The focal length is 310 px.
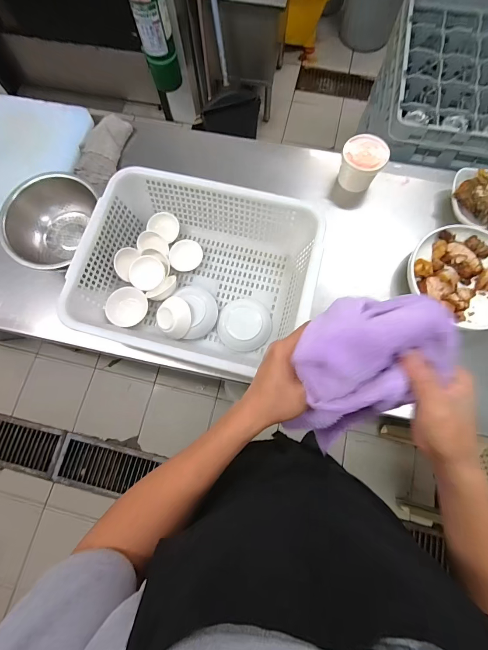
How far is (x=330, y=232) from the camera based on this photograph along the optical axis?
76.0 centimetres

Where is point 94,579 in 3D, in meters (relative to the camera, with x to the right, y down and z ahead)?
(-0.131, 0.222, 0.271)

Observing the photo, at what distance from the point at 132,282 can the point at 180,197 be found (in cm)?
20.5

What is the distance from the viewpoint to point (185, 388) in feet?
4.88

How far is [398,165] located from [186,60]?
4.270 feet

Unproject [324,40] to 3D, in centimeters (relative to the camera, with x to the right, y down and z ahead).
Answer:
(49.6, -176.0, 192.1)

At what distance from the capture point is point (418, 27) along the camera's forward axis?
83.5 centimetres

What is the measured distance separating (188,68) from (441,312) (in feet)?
5.99

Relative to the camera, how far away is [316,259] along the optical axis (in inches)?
22.16

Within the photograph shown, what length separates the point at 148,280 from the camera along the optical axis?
0.65 metres

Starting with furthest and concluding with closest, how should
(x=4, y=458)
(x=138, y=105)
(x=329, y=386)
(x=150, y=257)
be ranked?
1. (x=138, y=105)
2. (x=4, y=458)
3. (x=150, y=257)
4. (x=329, y=386)

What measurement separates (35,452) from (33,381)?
32.5cm

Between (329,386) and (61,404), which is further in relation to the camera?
(61,404)

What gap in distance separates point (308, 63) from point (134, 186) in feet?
6.49

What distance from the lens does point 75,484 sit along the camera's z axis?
1370 millimetres

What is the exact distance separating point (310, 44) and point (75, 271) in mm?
2222

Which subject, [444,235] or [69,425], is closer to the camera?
[444,235]

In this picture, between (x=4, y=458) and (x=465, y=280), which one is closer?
(x=465, y=280)

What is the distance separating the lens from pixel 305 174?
76.5 cm

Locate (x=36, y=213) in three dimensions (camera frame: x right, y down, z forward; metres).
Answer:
(-0.423, -0.227, 0.632)

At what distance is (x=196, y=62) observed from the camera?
1504mm

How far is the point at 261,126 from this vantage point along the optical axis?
1.78m

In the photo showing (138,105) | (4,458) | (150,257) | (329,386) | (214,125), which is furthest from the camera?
(138,105)
